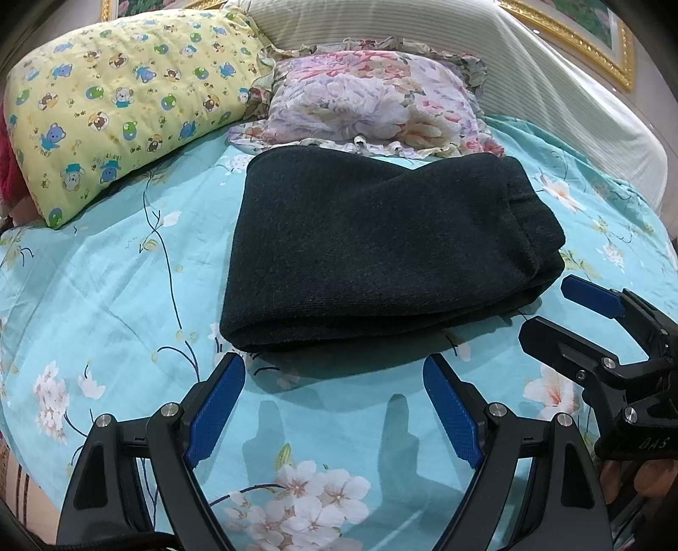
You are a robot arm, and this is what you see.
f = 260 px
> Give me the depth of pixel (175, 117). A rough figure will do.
That's 26 cm.
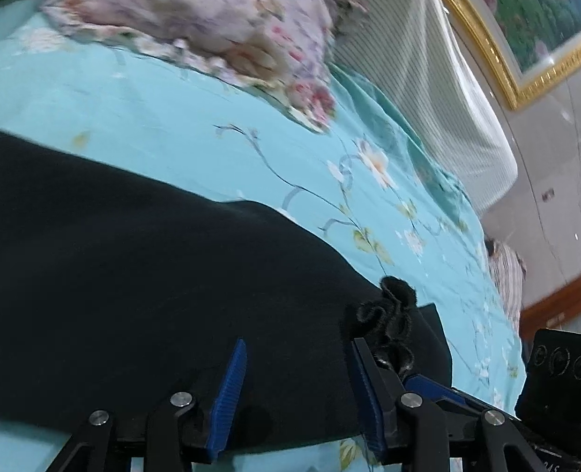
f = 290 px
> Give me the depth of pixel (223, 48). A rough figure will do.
That's 31 cm.
